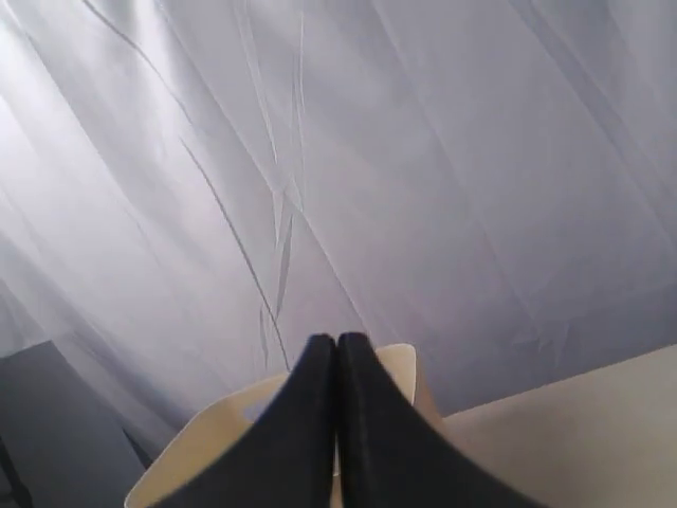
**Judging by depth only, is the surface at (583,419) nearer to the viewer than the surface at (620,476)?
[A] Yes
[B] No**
[B]

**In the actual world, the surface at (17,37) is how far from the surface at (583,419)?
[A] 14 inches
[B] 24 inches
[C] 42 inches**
[C]

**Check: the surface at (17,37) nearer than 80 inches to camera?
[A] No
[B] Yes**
[B]

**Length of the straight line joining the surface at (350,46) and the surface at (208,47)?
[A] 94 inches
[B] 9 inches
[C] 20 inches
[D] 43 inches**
[B]

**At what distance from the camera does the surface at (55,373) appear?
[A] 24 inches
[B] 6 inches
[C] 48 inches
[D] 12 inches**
[C]

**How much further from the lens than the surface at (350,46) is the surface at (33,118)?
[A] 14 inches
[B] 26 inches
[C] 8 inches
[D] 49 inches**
[C]

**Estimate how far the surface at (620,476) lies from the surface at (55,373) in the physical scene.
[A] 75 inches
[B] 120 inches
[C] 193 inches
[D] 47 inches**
[D]

